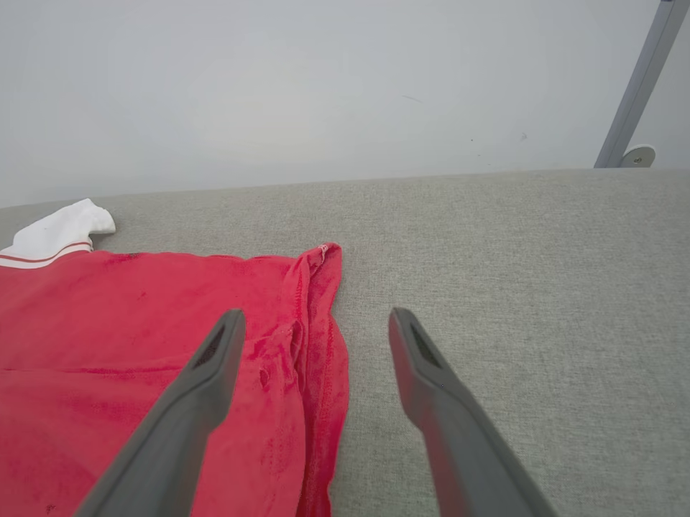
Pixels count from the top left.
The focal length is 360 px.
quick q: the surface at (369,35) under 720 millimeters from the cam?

Yep

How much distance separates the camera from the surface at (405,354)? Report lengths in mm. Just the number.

90

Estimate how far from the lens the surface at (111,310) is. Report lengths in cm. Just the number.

27.4

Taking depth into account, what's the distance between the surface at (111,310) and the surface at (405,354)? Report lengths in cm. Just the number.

27.8

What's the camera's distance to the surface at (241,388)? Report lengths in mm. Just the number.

215

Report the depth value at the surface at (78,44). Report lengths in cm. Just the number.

43.6

